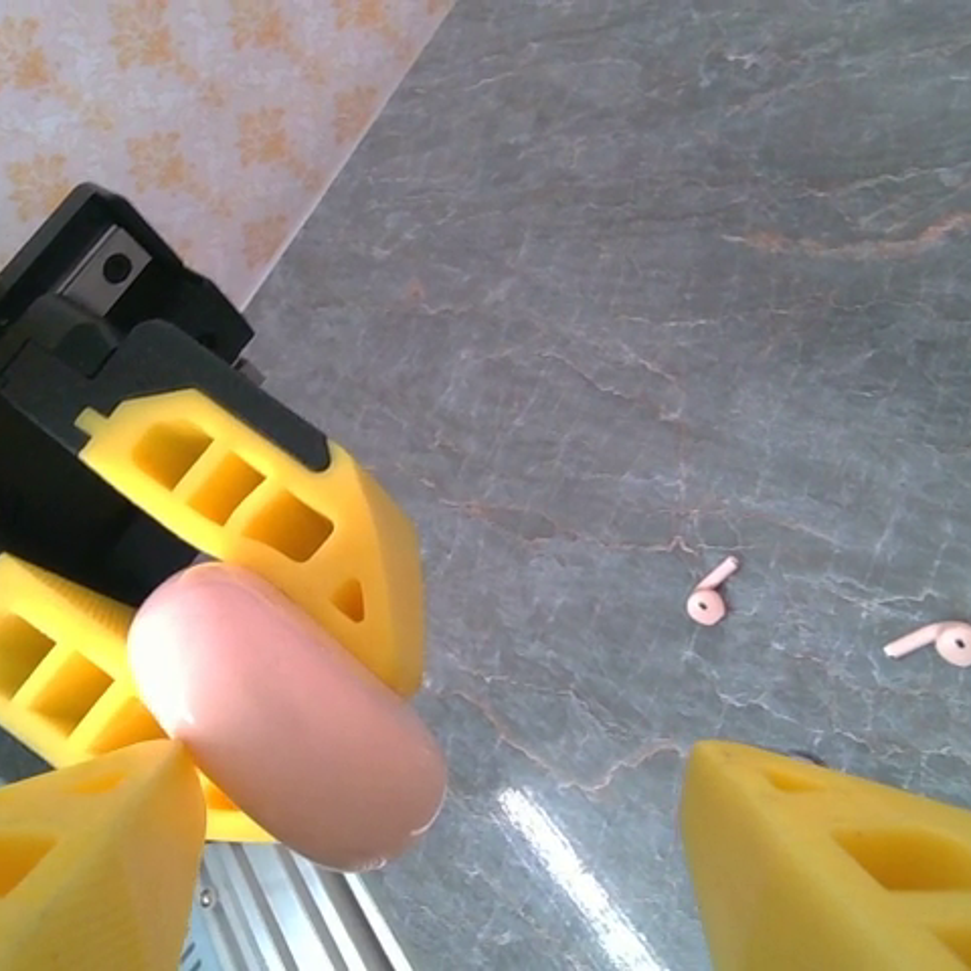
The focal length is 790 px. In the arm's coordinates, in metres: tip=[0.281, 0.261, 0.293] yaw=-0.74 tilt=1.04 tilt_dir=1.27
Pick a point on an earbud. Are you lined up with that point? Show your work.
Earbud: pixel (957, 642)
Spot straight below the gripper: (874, 823)
Gap right in the image ≈ 0.044 m
Gap up in the image ≈ 0.062 m
Image right, in the arm's axes = (cos(yaw), sin(yaw)) = (cos(-0.74), sin(-0.74)) = (0.738, -0.674)
Image up, in the arm's axes = (-sin(yaw), cos(yaw)) = (0.674, 0.738)
Move = gap right × image right + gap up × image up = 0.044 × (0.738, -0.674) + 0.062 × (0.674, 0.738) = (0.074, 0.016) m
Goal = tip + move = (0.281, 0.261) + (0.074, 0.016) = (0.355, 0.277) m
Distance to move = √(0.074² + 0.016²) = 0.076 m
Lined up (within 0.02 m)? 0.076 ≥ 0.02, so no
